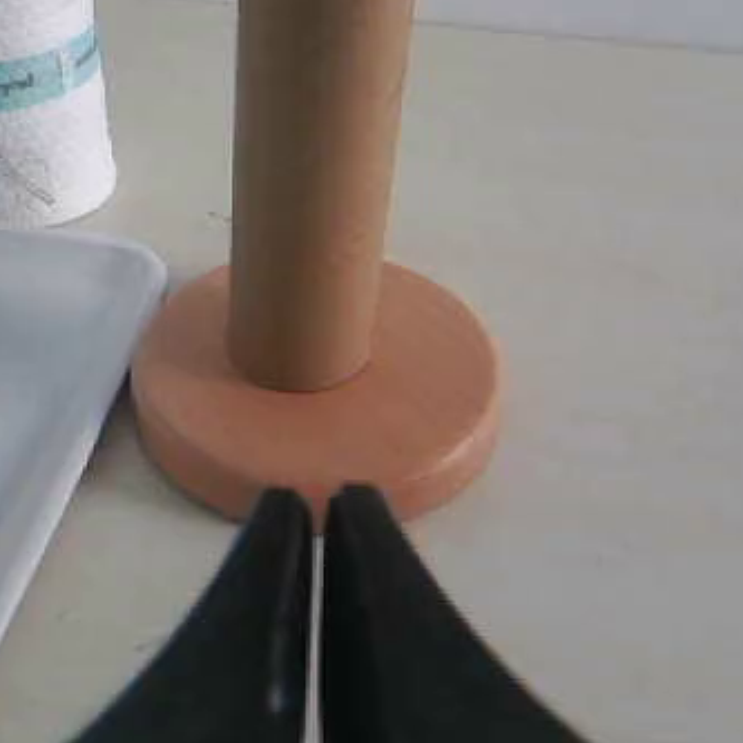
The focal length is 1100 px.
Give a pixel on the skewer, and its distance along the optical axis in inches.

There isn't a skewer in this view.

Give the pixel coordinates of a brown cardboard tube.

[320, 72]

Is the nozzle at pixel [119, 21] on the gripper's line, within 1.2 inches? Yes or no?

I can't find the nozzle in this picture.

